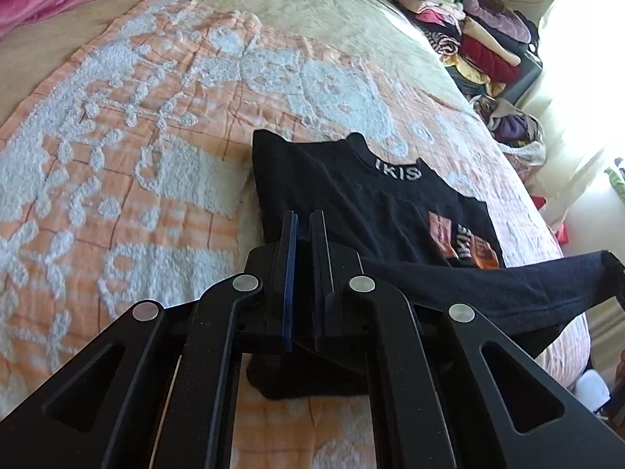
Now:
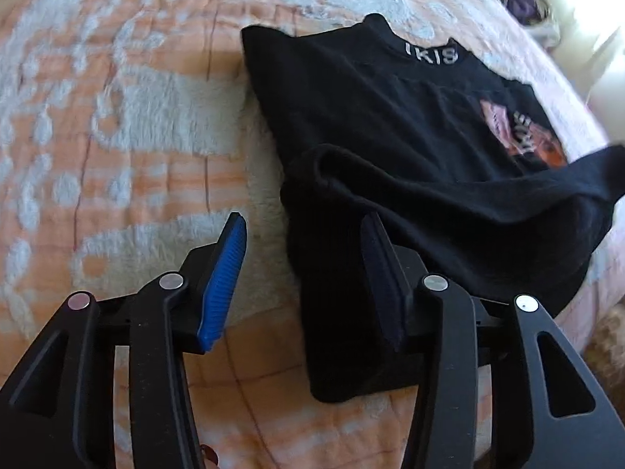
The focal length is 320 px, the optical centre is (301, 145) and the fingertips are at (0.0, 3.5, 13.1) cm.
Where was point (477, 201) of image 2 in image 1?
[395, 272]
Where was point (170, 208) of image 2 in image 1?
[183, 240]
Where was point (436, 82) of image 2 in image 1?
[393, 193]
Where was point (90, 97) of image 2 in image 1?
[136, 149]
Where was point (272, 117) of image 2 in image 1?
[262, 198]
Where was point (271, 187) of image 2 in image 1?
[252, 244]
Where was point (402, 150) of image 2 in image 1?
[348, 237]
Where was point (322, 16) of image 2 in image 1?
[317, 127]
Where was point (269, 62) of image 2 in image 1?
[268, 158]
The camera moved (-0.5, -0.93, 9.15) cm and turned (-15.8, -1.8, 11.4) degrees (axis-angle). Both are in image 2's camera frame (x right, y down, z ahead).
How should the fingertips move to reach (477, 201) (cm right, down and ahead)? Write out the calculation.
In image 1: (395, 272)
Lens distortion: too large to triangulate
Depth by eye ≈ 16.1 cm
Right of the camera ≈ 10.1 cm
Down from the camera ≈ 3.3 cm
Offset = (right, down, depth) - fingertips = (10.1, 3.3, 16.1) - (0.0, 3.5, 13.1) = (10.1, -0.2, 3.0) cm
Is that point where the fingertips would close? no
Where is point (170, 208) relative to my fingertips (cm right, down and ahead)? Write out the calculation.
In image 1: (183, 240)
Lens distortion: small
Without the rotation = (183, 240) rotated by (15.8, 1.8, -11.4) degrees = (211, 168)
Shift in x = 211 - 170 = 41 px
Pixels from centre = 211 - 301 = -90 px
Depth = (focal length × move right - pixels from centre × move ahead) / shift = (320 × (-0.5) - (-90) × 9.15) / 41 = (-160 - (-823.5)) / 41 = 663.5 / 41 = 16.2 cm
Right of the camera ≈ -7.1 cm
Down from the camera ≈ 3.5 cm
Offset = (right, down, depth) - fingertips = (-7.1, 3.5, 16.2) - (0.0, 3.5, 13.1) = (-7.1, 0.0, 3.1) cm
Is that point where the fingertips would close? no
